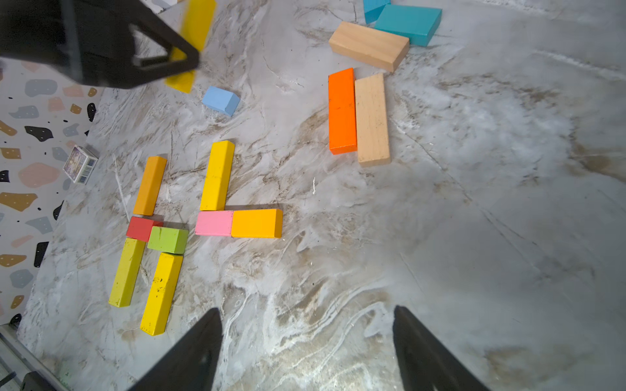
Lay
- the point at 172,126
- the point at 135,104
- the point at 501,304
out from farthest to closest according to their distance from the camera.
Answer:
the point at 135,104, the point at 172,126, the point at 501,304

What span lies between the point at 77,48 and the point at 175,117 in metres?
0.254

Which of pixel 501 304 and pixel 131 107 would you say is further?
pixel 131 107

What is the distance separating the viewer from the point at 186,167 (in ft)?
1.123

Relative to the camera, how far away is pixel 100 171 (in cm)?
45.8

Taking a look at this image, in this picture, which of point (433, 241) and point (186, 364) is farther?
point (433, 241)

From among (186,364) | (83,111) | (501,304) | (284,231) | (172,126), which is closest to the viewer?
(186,364)

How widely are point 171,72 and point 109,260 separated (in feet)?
1.123

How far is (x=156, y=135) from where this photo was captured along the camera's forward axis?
40.2 centimetres

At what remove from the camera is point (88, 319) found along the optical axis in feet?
1.159

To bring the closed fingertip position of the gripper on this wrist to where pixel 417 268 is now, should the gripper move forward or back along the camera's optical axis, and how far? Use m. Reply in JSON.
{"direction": "forward", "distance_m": 0.089}

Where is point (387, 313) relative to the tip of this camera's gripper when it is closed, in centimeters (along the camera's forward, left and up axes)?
(9.0, -6.6, -4.3)

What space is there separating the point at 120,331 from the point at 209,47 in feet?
1.476

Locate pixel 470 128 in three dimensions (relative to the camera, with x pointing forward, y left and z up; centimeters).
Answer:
(19.3, -14.3, 5.4)

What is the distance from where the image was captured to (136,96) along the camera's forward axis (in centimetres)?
47.2

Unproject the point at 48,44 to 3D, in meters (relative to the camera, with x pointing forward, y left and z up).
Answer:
(0.146, 0.173, 0.093)

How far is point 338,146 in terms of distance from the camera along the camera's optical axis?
0.227 meters

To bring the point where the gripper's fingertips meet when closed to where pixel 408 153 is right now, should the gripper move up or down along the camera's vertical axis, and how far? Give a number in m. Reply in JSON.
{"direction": "up", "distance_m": 0.087}

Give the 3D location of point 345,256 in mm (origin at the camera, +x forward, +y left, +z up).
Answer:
(210, -36, -56)

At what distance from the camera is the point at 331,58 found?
27.6 cm

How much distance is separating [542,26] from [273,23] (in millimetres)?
317

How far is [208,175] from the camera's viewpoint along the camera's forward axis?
0.294 meters

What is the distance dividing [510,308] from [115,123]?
0.691 meters

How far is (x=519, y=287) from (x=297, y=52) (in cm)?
32.9

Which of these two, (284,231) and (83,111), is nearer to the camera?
(284,231)

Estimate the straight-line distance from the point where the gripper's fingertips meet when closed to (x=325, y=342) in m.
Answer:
0.129

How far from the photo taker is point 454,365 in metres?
0.063
